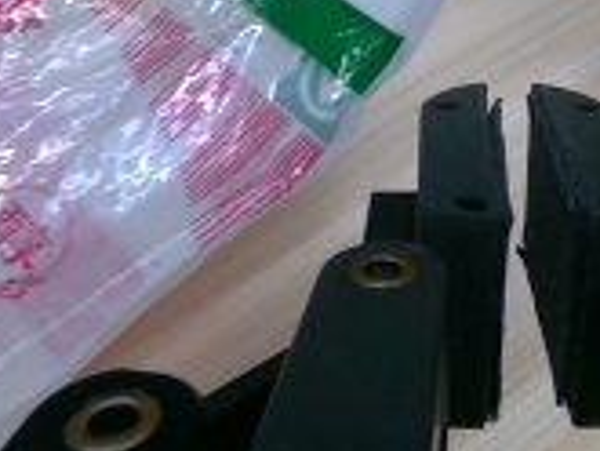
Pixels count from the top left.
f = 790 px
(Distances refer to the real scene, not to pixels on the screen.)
Question: Can you estimate how far point (201, 274) is from point (85, 409)?
Answer: 12.8 cm

Question: Which is the more faraway one, point (201, 274) or point (110, 249)?
Answer: point (201, 274)

Question: Identify whichever of point (190, 201) and point (85, 409) lies farther from the camera.
Answer: point (190, 201)

Question: What's the depth of point (343, 23) in this frame?
Answer: 13.7 cm

Question: what's the real distance point (190, 201) to point (220, 118)
Answer: 1.6 cm

Question: Estimate the distance from the camera to point (220, 118).
Answer: 14.2 cm

